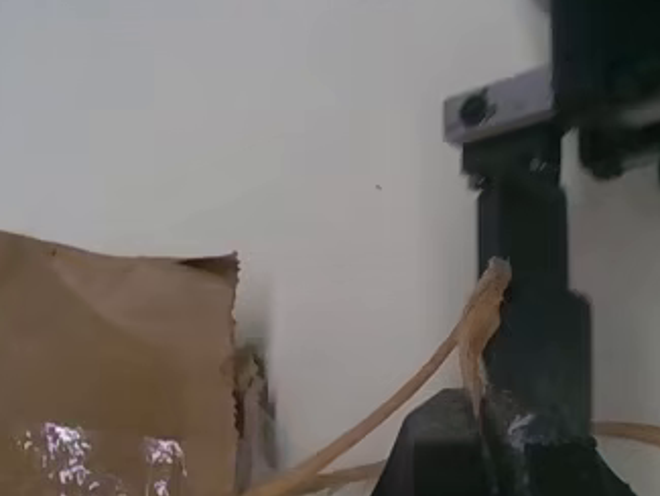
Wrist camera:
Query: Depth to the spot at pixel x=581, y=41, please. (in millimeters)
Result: 111mm
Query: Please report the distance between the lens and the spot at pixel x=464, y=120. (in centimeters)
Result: 14.2cm
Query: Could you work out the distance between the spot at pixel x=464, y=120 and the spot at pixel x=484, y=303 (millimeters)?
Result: 37mm
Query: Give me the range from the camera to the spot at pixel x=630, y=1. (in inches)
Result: 4.1in
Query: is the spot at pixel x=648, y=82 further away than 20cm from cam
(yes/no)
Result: no
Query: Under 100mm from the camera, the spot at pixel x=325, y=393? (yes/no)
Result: no
